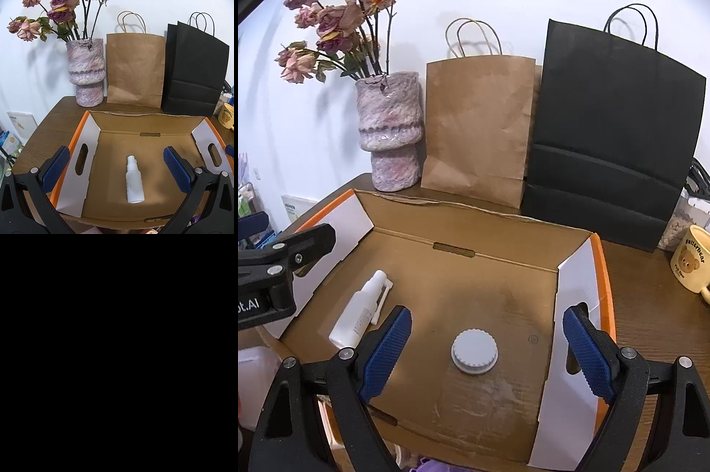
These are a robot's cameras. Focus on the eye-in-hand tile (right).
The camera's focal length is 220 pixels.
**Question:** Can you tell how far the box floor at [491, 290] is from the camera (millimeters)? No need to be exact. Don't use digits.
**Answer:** two hundred forty millimetres

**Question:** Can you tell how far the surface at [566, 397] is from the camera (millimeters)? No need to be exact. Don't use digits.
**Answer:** one hundred eighteen millimetres

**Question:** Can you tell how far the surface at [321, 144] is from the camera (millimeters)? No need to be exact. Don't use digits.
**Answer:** five hundred fifty-seven millimetres

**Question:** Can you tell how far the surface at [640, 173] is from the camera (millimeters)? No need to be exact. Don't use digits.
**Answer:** two hundred forty-seven millimetres

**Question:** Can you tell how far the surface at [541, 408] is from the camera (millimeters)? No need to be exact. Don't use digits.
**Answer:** one hundred thirty-one millimetres

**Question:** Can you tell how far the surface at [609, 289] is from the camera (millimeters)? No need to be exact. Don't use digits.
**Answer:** one hundred fifty-one millimetres

